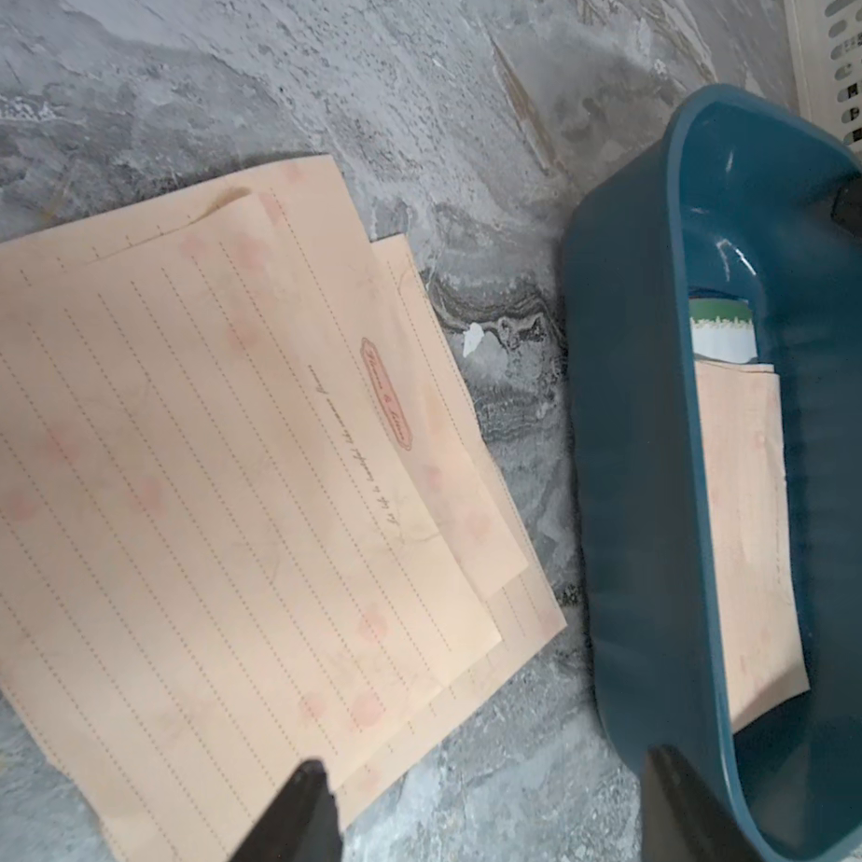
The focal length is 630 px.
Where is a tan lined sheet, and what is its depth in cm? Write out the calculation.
Location: (210, 600)
Edges: (24, 295), (352, 767)
Size in the image = sqrt((352 - 24)^2 + (767 - 295)^2) = 575 px
Real size: about 14.0 cm
Distance = focal length * real size / size in the image = 630 * 14.0 / 575 = 15.3 cm
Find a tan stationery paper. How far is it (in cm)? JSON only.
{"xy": [739, 390], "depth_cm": 28.3}
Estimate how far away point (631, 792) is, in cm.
23.9
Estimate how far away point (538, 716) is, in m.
0.219
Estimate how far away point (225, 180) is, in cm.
17.2
